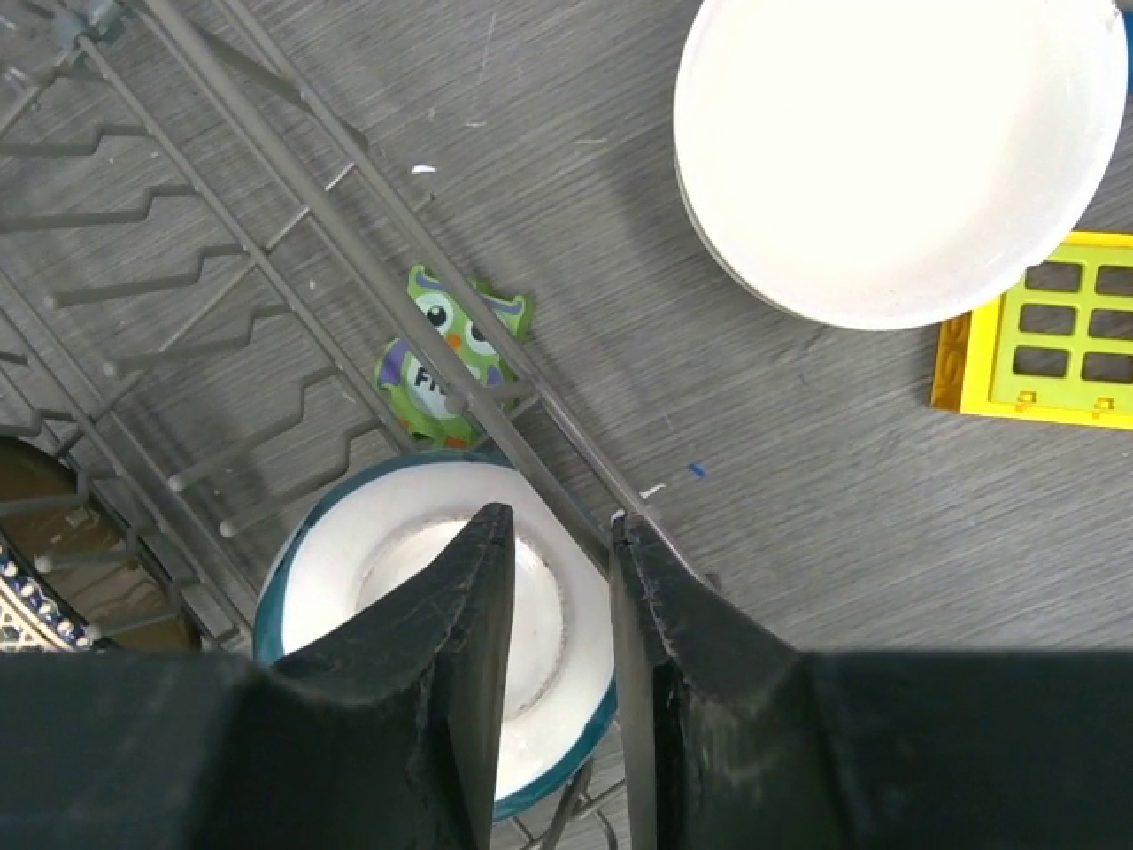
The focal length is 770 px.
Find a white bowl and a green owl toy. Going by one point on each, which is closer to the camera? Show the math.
White bowl: pixel (898, 133), depth ≈ 20.1 cm
Green owl toy: pixel (408, 381), depth ≈ 30.4 cm
Comparison: 20.1 < 30.4
Closer to the camera: white bowl
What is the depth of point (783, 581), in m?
0.31
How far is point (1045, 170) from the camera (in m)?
0.20
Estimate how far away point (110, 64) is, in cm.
32.5
